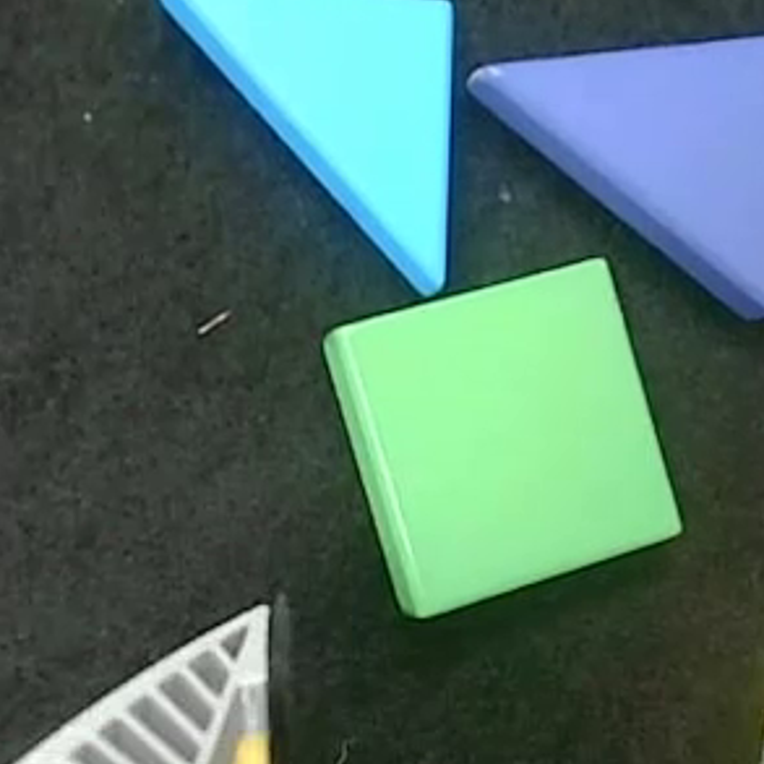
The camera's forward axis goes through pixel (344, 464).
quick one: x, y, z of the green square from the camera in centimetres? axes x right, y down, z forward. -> 1.9, -0.4, 13.9
